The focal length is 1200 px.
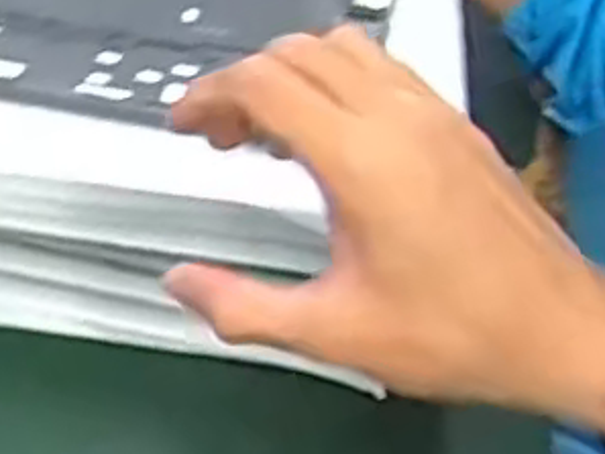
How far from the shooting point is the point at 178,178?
0.47m

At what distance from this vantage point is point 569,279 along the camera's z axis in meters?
0.37

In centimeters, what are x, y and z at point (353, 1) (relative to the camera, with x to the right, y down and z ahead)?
(2.4, -10.5, 55.9)

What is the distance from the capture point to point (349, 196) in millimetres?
368

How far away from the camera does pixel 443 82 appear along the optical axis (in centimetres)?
53.0

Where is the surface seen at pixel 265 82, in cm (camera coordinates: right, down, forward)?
(-1.2, -4.6, 38.3)

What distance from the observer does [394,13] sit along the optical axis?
56.5 cm

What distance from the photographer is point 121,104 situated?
19.32 inches

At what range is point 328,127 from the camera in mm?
374

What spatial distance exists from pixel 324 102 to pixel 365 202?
3.7 cm

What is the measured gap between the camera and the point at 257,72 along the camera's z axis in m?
0.39

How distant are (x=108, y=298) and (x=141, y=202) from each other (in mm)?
62

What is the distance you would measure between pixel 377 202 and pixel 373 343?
0.04m

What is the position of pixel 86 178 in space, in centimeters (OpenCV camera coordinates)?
(-8.8, -2.0, 48.6)

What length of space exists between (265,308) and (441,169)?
2.70 inches

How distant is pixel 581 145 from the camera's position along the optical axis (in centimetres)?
74.9

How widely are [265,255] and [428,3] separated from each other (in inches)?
6.61

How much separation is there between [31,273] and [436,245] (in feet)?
0.78
